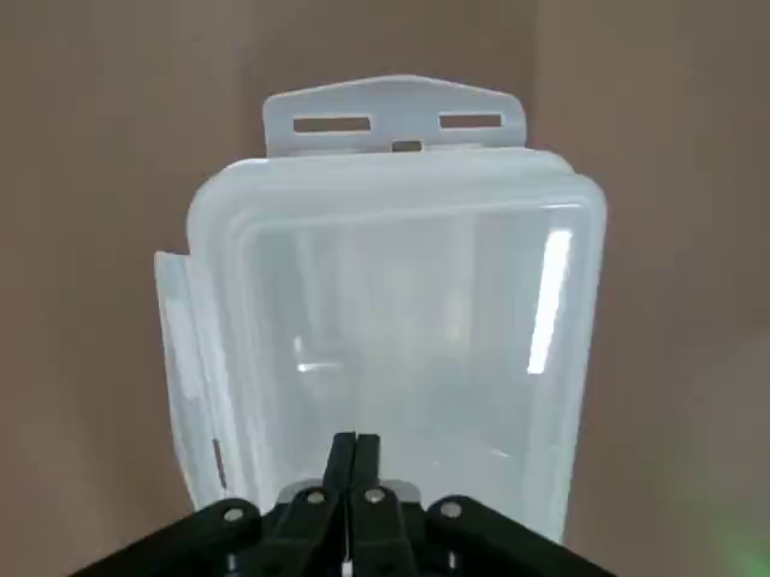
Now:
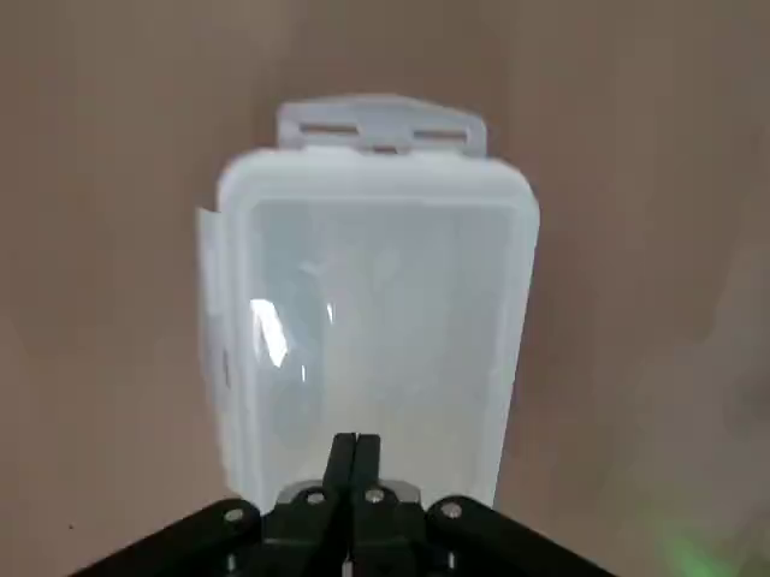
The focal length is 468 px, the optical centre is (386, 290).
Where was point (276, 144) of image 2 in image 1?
[264, 152]
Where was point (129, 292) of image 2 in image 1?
[121, 331]
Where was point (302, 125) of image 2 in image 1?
[297, 122]
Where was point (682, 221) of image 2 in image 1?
[750, 200]
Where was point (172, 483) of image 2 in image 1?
hidden
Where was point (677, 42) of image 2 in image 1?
out of view
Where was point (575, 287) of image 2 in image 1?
[626, 286]
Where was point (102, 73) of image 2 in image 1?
[63, 86]
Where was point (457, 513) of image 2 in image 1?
on the gripper
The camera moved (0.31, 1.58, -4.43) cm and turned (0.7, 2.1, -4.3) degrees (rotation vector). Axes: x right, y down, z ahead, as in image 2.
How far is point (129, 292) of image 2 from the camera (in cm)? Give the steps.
In image 1: (121, 331)
Lens distortion: small
Without the rotation = (121, 331) rotated by (-0.7, -2.1, 4.3) degrees = (95, 317)
Disparity in x = 95 - 129 = -34 px
Pixels from centre = 95 - 386 = -291 px
Depth = (focal length * move right - pixels from centre * move ahead) / disparity = (468 * 0.31 - (-291) * (-4.43)) / (-34) = (145.08 - 1289.13) / (-34) = -1144.05 / (-34) = 33.6 cm
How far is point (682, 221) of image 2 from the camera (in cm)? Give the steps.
In image 1: (750, 200)
Lens distortion: small
Without the rotation = (750, 200) rotated by (-0.7, -2.1, 4.3) degrees = (728, 234)
Disparity in x = 728 - 682 = 46 px
Pixels from centre = 728 - 386 = 342 px
Depth = (focal length * move right - pixels from centre * move ahead) / disparity = (468 * 0.31 - 342 * (-4.43)) / 46 = (145.08 - (-1515.06)) / 46 = 1660.14 / 46 = 36.1 cm
